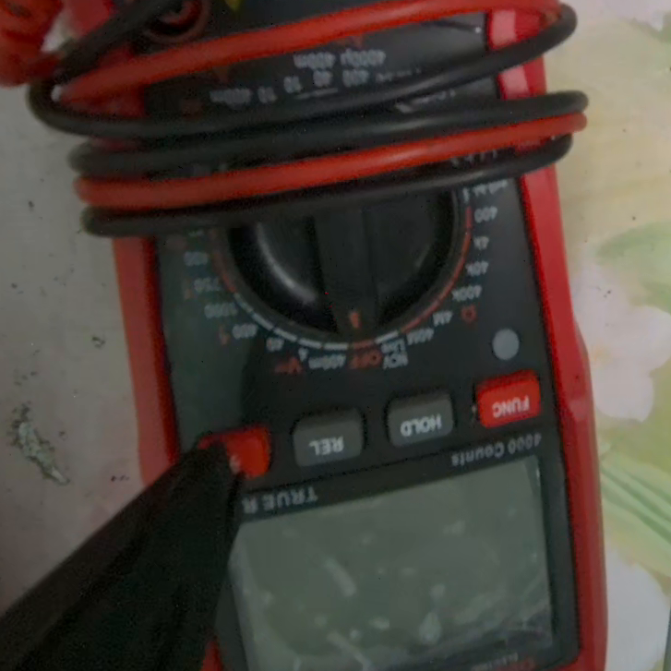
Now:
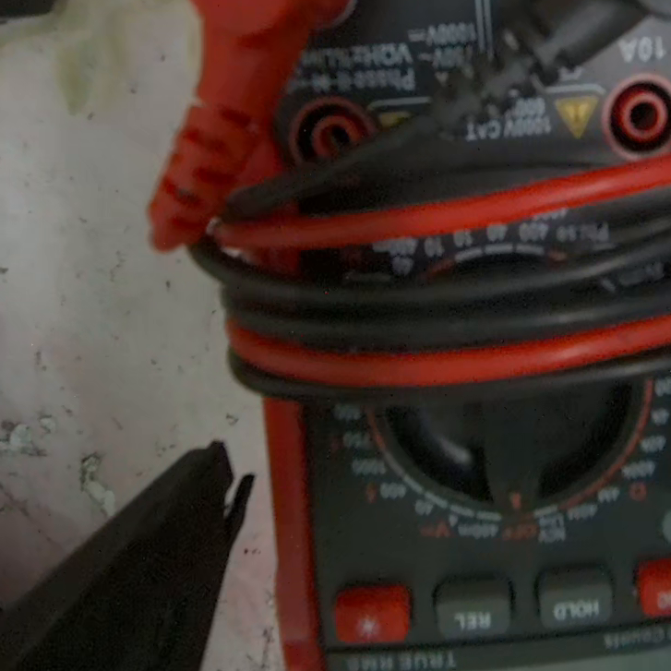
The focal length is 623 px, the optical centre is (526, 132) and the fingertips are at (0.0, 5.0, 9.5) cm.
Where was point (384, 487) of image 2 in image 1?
[236, 328]
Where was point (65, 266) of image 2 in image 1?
out of view
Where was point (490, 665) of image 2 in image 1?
[349, 497]
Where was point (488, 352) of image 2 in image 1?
[311, 162]
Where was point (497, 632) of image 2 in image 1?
[350, 456]
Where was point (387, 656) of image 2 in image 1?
[251, 498]
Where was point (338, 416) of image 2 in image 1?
[188, 263]
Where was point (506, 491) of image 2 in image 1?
[345, 311]
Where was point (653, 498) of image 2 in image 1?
[482, 320]
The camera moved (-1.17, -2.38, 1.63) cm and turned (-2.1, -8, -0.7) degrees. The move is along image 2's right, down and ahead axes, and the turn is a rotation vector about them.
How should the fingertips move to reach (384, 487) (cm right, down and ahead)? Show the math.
Same point in image 1: (236, 328)
Lens distortion: small
With the camera's turn undone = (236, 328) rotated by (2.1, 8, 0.7) degrees = (336, 291)
Disparity in y = 291 - 487 = -196 px
Pixels from centre = 291 - 132 = 159 px
Depth = (focal length × move down - pixels from centre × move ahead) / disparity = (623 × (-2.38) - 159 × 1.63) / (-196) = (-1482.74 - 259.17) / (-196) = -1741.91 / (-196) = 8.9 cm
Right of the camera ≈ -2.0 cm
Down from the camera ≈ 4.7 cm
Offset = (right, down, depth) - fingertips = (-2.0, 4.7, 8.9) - (0.0, 5.0, 9.5) = (-2.0, -0.3, -0.6) cm
Between the fingers? maybe
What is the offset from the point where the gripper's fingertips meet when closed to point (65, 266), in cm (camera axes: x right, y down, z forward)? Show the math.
Same point in image 1: out of view, so can't triangulate
Depth by eye ≈ 14.2 cm
Right of the camera ≈ -10.5 cm
Down from the camera ≈ 2.9 cm
Offset = (right, down, depth) - fingertips = (-10.5, 2.9, 14.2) - (0.0, 5.0, 9.5) = (-10.5, -2.1, 4.7) cm
Between the fingers? no
